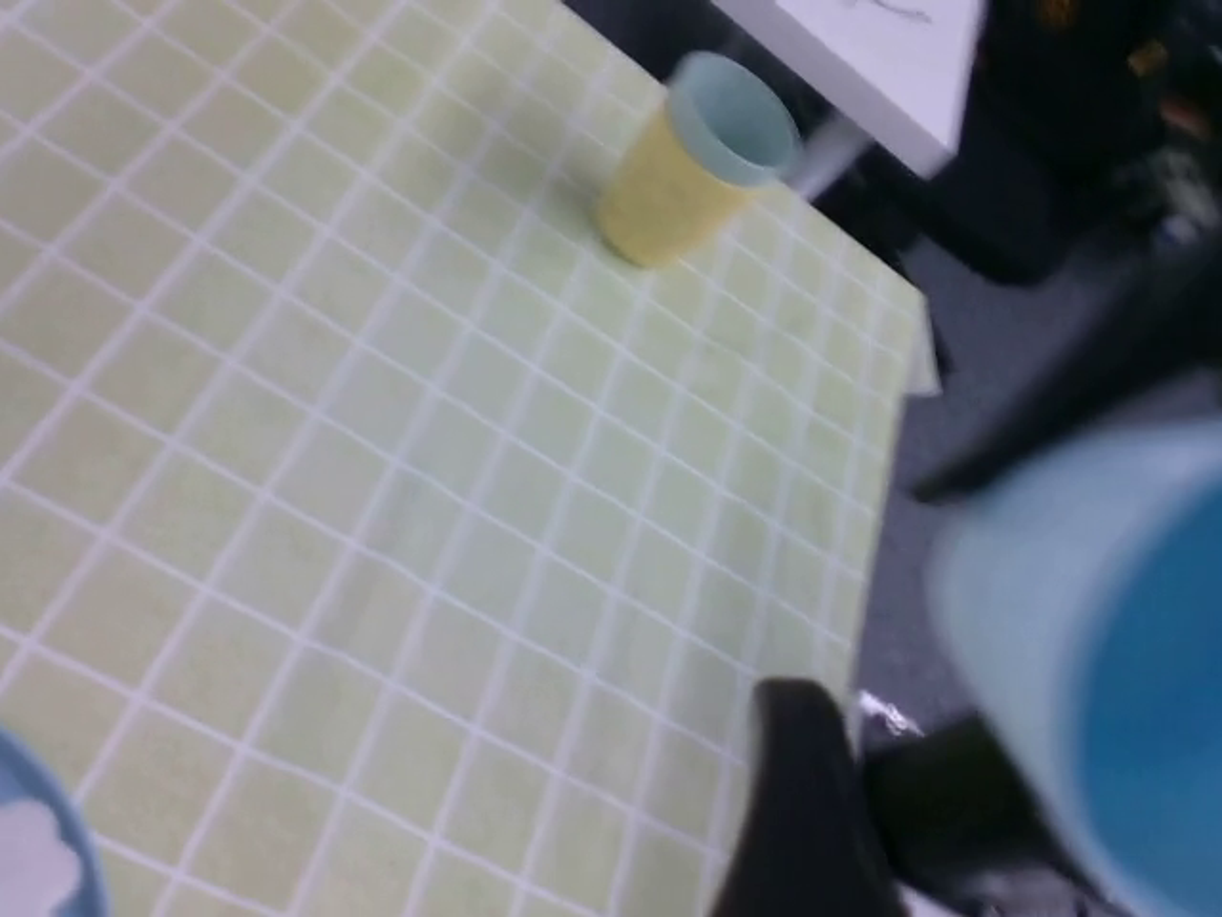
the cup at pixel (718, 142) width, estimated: 7.2 cm
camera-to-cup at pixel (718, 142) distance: 62.6 cm
